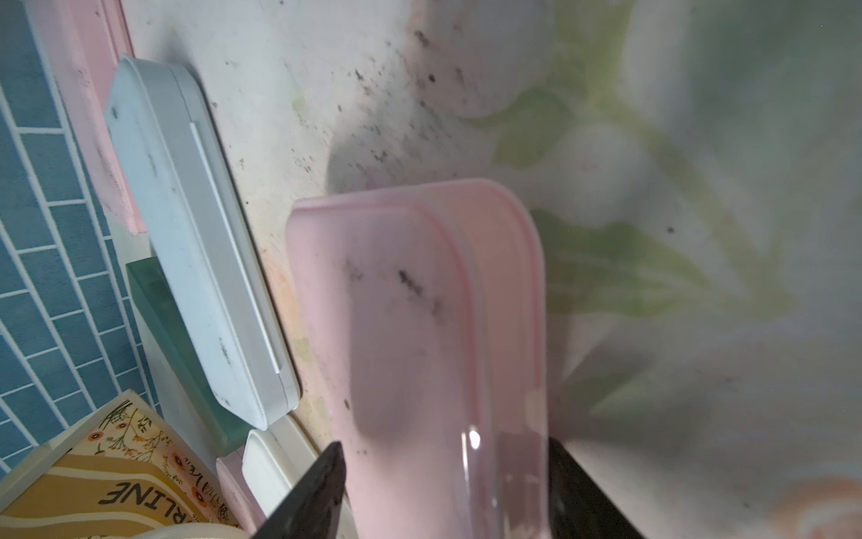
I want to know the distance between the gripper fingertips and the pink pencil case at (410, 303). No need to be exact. 5 cm
